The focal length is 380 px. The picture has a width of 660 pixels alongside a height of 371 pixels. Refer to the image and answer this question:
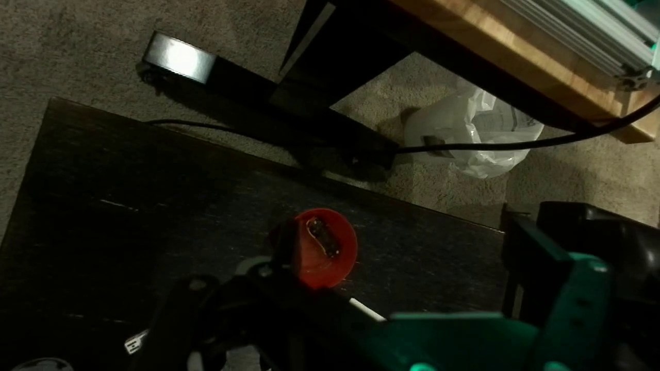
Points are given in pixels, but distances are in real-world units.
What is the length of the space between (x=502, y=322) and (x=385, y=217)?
21.71 inches

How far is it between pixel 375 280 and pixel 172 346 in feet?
1.89

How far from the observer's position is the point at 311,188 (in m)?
0.60

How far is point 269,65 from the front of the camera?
3.319 ft

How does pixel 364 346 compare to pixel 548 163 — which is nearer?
pixel 364 346

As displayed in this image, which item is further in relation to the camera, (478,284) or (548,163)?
(548,163)

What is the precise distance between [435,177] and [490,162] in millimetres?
322

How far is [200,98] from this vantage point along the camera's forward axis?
955 millimetres

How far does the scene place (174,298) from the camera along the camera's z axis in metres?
0.10

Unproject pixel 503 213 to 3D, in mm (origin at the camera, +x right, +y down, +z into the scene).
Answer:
(549, 83, 1214)

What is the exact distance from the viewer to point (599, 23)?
0.35 meters

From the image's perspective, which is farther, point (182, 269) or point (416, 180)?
point (416, 180)

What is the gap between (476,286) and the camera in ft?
2.30

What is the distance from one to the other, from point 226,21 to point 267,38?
0.358ft

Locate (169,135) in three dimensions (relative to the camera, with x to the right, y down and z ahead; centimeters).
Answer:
(-23.0, -7.4, 53.7)

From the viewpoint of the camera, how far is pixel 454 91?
46.09 inches

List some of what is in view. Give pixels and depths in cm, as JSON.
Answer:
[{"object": "red plate", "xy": [346, 253], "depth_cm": 59.3}, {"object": "toy car", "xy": [325, 238], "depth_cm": 59.6}]

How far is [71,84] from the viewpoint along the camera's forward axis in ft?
2.85
